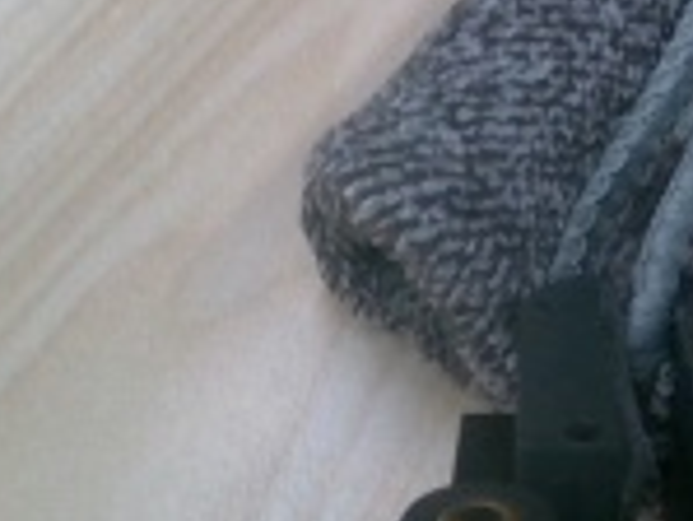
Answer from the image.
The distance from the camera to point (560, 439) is 3.0 inches.
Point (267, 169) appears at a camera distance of 5.8 inches.
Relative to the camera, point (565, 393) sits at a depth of 3.2 inches.
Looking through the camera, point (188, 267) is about 5.6 inches away.
